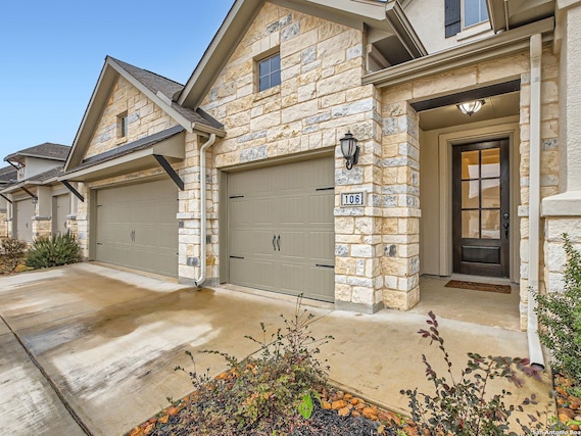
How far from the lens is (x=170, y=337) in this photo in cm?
325

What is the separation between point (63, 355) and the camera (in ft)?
9.50

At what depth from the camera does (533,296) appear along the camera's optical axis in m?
2.73

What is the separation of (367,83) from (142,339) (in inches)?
159

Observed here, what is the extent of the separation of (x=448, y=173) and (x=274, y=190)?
3424 millimetres

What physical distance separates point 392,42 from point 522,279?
330cm

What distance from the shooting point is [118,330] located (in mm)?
3498

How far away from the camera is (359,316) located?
3655 mm

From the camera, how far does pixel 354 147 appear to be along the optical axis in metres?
3.69

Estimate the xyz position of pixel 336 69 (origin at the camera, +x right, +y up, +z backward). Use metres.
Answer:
(0.64, 2.04, -4.01)

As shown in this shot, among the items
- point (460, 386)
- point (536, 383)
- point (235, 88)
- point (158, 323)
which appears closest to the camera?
point (460, 386)

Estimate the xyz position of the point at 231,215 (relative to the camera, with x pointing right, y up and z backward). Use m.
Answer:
(-1.12, 0.04, -5.59)

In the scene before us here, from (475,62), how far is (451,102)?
61 centimetres

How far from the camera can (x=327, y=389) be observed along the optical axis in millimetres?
2070

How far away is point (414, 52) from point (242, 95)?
2.82 meters

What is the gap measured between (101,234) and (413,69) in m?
8.91

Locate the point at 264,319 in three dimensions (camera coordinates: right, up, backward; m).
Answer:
(-0.32, -1.28, -3.73)

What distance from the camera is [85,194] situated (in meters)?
8.88

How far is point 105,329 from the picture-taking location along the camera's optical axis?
3.54m

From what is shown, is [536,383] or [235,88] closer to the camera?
[536,383]

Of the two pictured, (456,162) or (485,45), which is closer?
(485,45)

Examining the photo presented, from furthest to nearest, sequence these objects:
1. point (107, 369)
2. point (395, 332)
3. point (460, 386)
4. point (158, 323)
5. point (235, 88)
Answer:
point (235, 88) > point (158, 323) > point (395, 332) > point (107, 369) > point (460, 386)

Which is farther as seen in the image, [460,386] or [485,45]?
[485,45]
